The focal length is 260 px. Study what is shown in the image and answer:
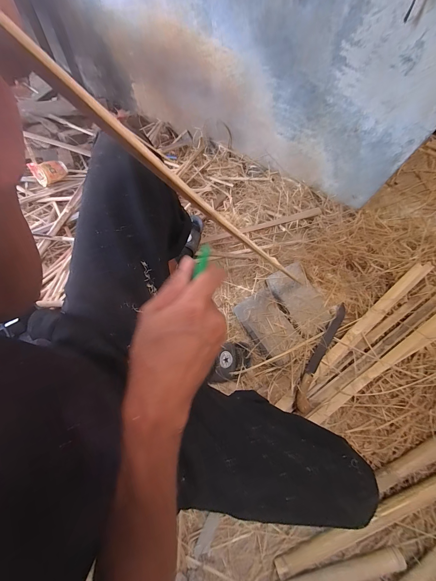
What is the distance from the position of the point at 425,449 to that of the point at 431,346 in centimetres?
28.1

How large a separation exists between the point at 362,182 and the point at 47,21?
3.994ft

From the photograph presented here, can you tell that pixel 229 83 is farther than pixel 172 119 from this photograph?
No

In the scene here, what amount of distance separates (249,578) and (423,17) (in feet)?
3.968

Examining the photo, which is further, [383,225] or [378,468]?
[383,225]

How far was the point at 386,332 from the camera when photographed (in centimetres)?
76.3

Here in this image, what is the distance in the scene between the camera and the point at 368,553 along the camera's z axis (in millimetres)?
626

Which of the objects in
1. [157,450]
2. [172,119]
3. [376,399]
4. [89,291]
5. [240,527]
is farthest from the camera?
[172,119]

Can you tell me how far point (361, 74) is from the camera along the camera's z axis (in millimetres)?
571

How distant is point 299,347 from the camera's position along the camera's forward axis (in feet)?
2.367

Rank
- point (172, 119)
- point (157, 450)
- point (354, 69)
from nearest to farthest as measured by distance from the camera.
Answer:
point (157, 450), point (354, 69), point (172, 119)

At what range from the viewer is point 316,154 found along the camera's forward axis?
80.3 centimetres

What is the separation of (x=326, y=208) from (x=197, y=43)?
602 millimetres

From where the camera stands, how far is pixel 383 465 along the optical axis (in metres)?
0.687

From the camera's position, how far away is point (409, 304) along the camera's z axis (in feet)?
2.568

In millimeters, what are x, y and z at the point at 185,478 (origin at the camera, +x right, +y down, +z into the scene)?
(-49, 287, 397)

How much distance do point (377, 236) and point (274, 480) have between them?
31.28 inches

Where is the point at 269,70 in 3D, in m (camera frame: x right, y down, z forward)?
(0.130, -0.555, 0.656)

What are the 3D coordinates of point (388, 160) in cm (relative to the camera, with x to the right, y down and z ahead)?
(46.0, -35.0, 70.2)

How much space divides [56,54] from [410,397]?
1.716 m

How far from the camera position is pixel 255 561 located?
2.047ft

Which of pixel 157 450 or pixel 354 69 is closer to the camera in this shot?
pixel 157 450

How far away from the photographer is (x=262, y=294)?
30.36 inches
